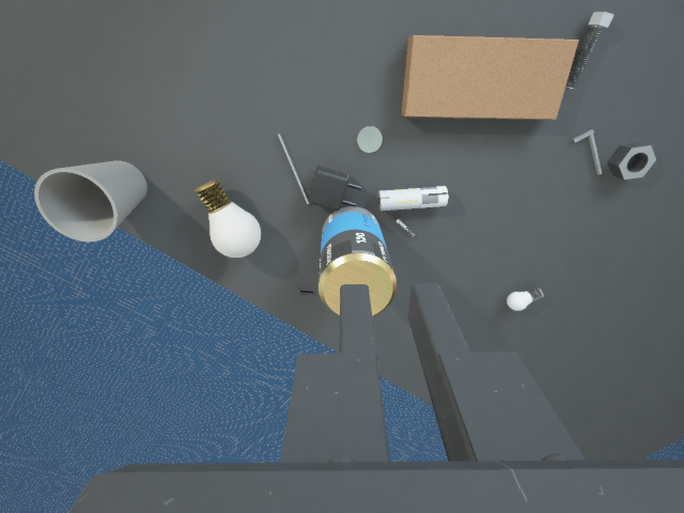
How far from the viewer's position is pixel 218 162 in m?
0.354

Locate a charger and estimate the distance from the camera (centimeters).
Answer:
(329, 188), 34.4 centimeters

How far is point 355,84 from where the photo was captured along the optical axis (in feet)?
1.064

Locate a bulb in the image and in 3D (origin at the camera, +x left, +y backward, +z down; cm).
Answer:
[229, 222], at (11.1, -33.9, -3.3)

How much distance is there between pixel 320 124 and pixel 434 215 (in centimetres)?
15.8

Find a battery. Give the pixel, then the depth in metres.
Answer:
[413, 198], 0.356 metres

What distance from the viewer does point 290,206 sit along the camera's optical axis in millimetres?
378

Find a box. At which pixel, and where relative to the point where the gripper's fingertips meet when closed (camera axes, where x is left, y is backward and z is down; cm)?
[485,77], offset (-11.0, -17.7, -17.6)

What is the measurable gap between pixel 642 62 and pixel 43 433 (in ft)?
7.580

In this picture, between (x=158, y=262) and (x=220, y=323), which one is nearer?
(x=158, y=262)

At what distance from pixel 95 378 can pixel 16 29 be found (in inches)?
60.42

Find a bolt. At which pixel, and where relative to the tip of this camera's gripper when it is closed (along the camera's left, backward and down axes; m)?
[402,224], offset (-0.050, -0.258, -0.052)

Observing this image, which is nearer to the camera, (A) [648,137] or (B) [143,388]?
(A) [648,137]

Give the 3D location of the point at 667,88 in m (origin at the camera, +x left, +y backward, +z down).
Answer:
(-0.314, -0.332, -0.163)

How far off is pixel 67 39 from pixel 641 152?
54.9cm

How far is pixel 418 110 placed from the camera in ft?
1.038

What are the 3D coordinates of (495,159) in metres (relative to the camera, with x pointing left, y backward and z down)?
(-0.161, -0.360, -0.101)

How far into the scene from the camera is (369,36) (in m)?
0.307

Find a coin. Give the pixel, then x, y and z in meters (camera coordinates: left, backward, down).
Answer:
[369,139], at (-0.027, -0.345, -0.118)

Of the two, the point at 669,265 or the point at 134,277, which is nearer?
the point at 669,265

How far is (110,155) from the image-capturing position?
13.72 inches

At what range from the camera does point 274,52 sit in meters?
0.311

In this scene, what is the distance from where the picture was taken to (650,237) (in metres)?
0.406
